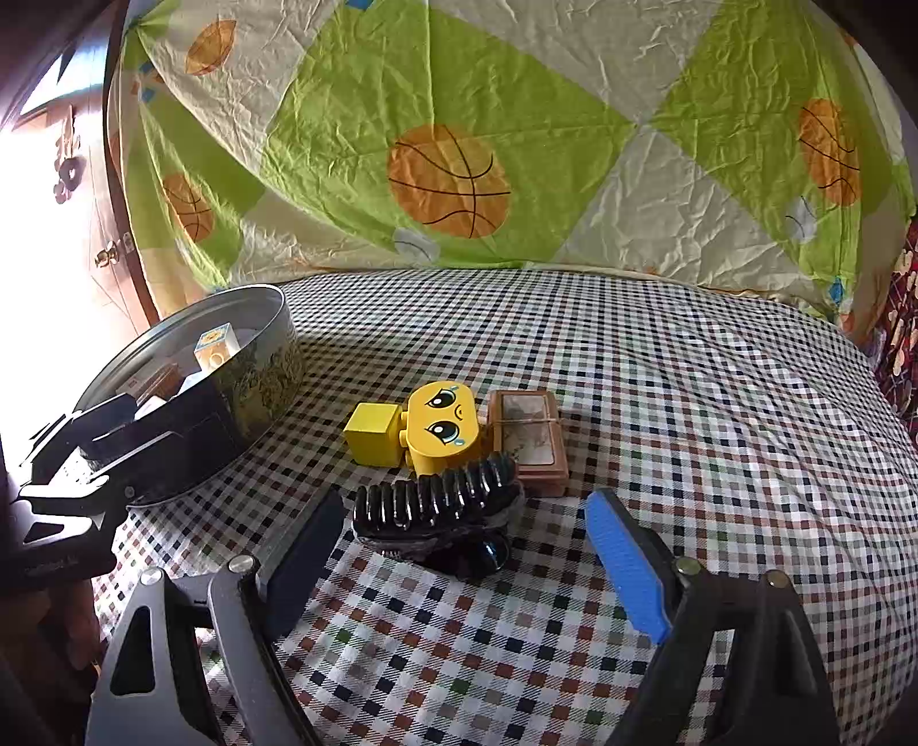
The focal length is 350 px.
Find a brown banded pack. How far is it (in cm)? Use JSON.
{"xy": [531, 436], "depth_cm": 19.1}
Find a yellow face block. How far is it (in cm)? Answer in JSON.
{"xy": [425, 431], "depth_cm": 18.1}
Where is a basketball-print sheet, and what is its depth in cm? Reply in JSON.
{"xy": [448, 178], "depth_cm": 37.6}
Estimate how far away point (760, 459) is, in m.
0.167
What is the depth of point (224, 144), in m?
0.373
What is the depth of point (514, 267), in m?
0.451
